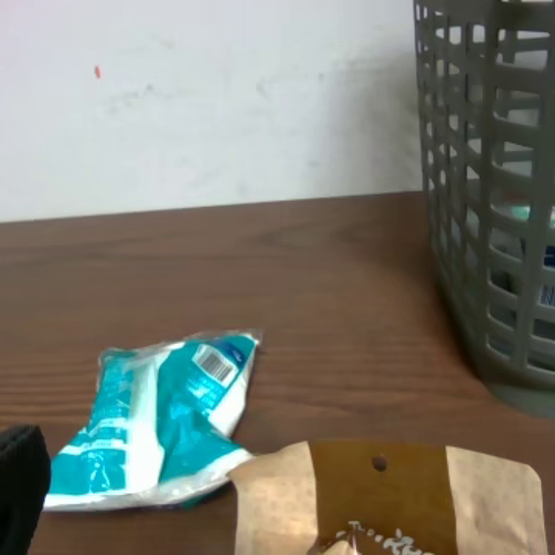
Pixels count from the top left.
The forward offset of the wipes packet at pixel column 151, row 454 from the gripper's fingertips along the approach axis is twelve centimetres.
